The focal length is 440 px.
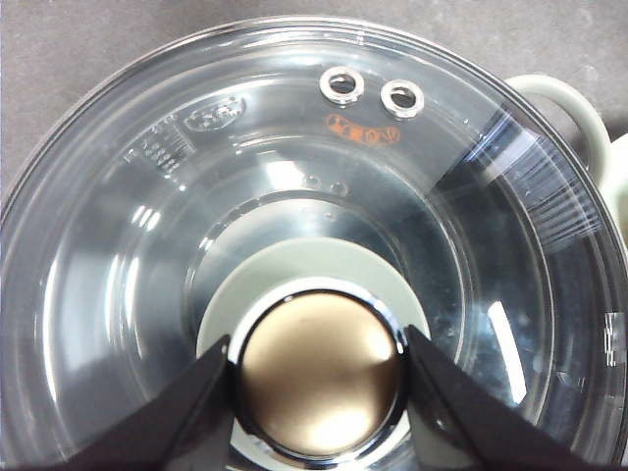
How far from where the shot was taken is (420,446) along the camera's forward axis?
72 mm

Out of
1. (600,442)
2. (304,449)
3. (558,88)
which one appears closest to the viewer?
(304,449)

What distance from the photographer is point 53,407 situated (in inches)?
6.85

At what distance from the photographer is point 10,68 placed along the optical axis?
0.301 metres

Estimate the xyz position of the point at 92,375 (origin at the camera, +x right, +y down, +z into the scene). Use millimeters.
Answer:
(-104, 63, 199)

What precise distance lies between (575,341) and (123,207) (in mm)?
206

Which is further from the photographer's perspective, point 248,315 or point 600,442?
point 600,442

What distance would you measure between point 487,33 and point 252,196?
8.58 inches

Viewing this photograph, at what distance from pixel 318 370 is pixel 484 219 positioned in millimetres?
146

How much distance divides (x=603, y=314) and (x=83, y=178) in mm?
215

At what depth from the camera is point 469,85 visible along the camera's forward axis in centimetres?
17.7

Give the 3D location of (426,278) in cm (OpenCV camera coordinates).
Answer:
(6.0, 2.6, 26.7)

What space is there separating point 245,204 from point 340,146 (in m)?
0.064

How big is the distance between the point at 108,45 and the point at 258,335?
0.284 meters

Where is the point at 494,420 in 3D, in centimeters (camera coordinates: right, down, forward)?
(2.8, 3.2, 7.6)

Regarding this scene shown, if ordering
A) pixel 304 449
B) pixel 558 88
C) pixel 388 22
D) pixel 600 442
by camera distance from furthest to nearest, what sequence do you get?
1. pixel 388 22
2. pixel 558 88
3. pixel 600 442
4. pixel 304 449

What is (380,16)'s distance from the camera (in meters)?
0.324

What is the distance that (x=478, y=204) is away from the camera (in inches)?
8.61

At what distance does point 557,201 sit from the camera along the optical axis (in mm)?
188

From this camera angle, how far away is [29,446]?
0.530 ft

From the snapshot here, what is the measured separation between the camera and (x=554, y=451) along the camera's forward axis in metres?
0.067

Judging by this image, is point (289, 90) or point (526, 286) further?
point (526, 286)
